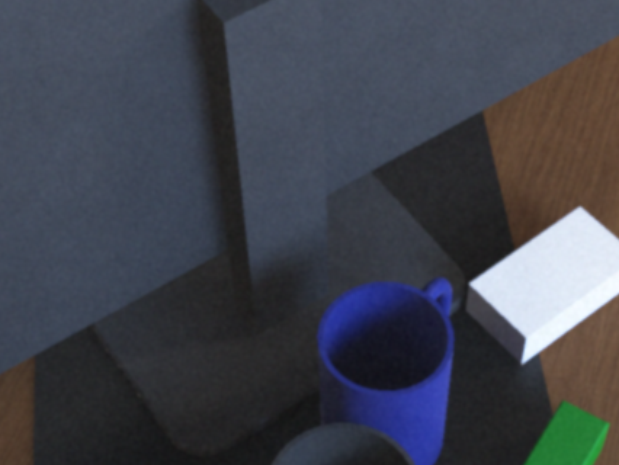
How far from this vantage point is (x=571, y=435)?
0.79 metres

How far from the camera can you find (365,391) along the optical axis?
2.366ft

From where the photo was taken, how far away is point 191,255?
80.8 centimetres

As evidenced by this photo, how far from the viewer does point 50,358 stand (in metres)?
0.87

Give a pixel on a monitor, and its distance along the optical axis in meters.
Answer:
(131, 108), 0.691 meters

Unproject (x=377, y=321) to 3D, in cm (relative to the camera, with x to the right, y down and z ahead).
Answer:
(3.9, 5.2, 79.1)

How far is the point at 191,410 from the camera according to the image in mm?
830

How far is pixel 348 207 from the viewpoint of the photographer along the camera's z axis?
922 mm

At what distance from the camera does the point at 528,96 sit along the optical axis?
99.4 cm

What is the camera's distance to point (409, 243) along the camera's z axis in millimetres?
903

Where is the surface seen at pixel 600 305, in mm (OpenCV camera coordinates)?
(189, 47, 881)

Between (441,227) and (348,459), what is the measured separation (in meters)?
0.22
